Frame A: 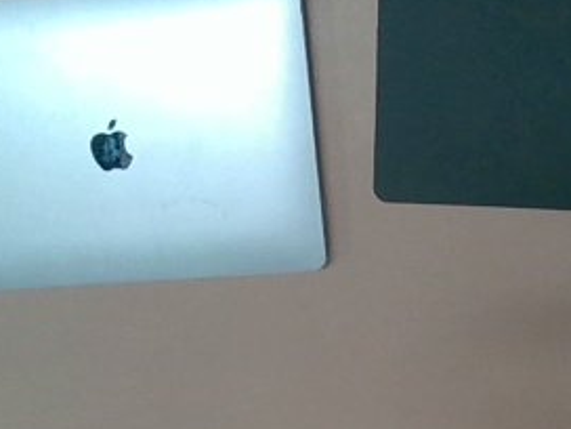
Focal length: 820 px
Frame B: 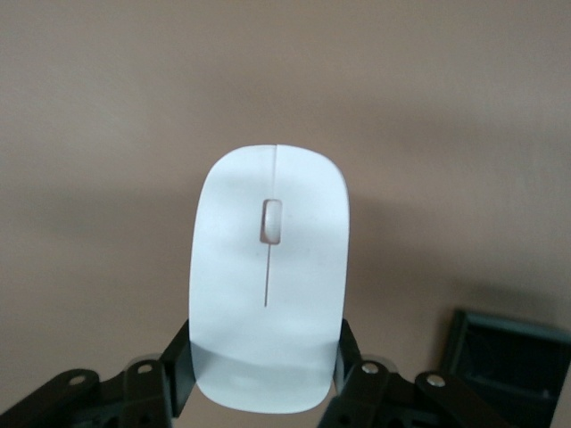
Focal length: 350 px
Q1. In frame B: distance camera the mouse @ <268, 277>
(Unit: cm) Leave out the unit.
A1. 12.3

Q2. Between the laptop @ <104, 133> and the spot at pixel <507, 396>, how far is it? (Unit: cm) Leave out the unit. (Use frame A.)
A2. 36.7

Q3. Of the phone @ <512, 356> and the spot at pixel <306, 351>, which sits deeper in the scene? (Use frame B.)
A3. phone @ <512, 356>

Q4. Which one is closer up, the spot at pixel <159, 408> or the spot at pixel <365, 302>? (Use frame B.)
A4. spot at pixel <159, 408>

